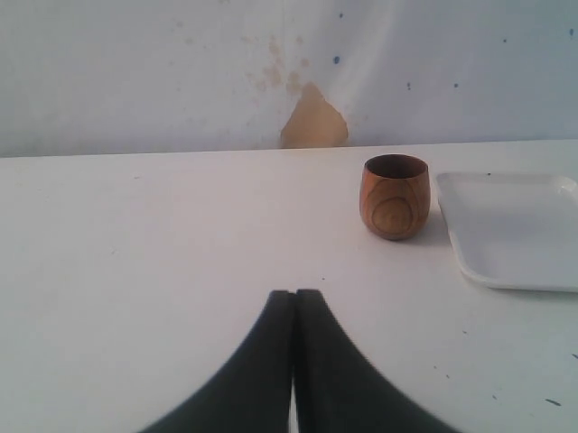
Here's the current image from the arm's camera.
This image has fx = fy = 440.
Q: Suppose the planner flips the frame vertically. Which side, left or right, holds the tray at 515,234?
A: Right.
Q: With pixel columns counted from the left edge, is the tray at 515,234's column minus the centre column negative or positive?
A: Positive.
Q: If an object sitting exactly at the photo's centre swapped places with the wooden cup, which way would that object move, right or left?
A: Right.
